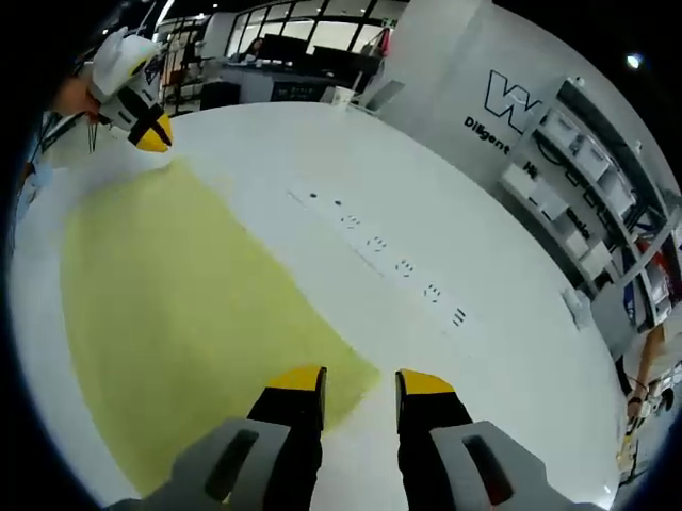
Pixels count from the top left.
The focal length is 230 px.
Figure out the depth difference between point (494, 109) and the closer power strip @ (384, 256)
(Unit: centimeters)
Answer: 122.0 cm
Figure out the depth difference between point (541, 218) and the closer point (246, 240)
(Unit: centimeters)
Answer: 109.1 cm
Figure out the depth difference between point (384, 84) and the closer point (180, 306)
(Unit: centimeters)
Answer: 161.4 cm
Figure out the depth difference between point (438, 134) and the closer point (506, 428)
(Unit: centimeters)
Answer: 180.2 cm
Straight-line distance, the power strip @ (384, 256) to point (506, 428), in centimeters?
Answer: 24.9 cm
Find the real distance, not the image one, between point (494, 109) and point (246, 240). (Unit: centimeters)
Answer: 245.3 cm
What is the distance between point (438, 134) and point (180, 306), measured point to point, in centimeters?
Answer: 251.4 cm
